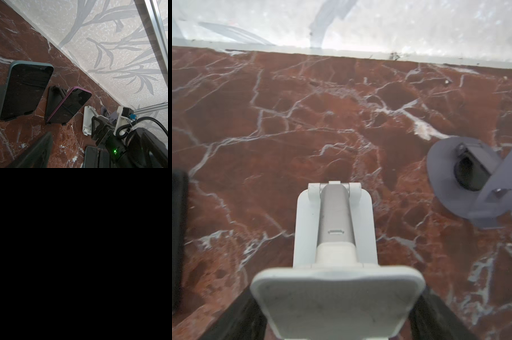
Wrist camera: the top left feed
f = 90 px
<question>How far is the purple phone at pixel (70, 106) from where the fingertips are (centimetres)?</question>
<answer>The gap is 19.9cm.</answer>
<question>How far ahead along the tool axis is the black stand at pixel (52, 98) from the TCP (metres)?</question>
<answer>0.219m in the pointing direction.</answer>
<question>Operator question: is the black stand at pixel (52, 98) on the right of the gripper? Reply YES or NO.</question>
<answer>NO</answer>
